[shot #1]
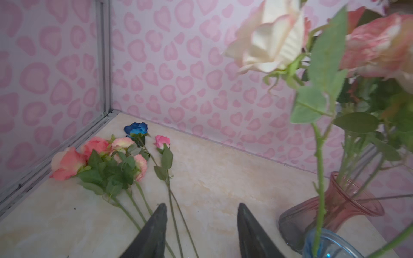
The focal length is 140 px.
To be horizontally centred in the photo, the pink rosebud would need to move right.
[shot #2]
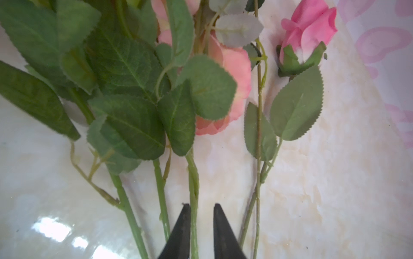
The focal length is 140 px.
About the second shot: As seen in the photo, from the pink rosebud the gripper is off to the left.
